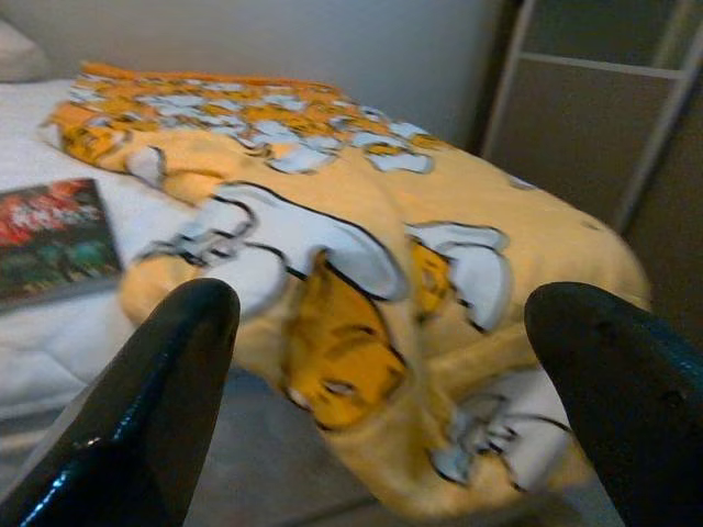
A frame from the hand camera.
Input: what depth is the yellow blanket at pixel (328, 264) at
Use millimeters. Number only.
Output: 404
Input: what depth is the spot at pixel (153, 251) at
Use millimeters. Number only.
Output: 417
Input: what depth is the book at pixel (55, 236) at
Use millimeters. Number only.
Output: 449
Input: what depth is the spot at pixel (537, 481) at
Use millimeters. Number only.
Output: 526
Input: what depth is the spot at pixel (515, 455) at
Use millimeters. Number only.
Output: 529
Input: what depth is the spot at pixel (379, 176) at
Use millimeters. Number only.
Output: 721
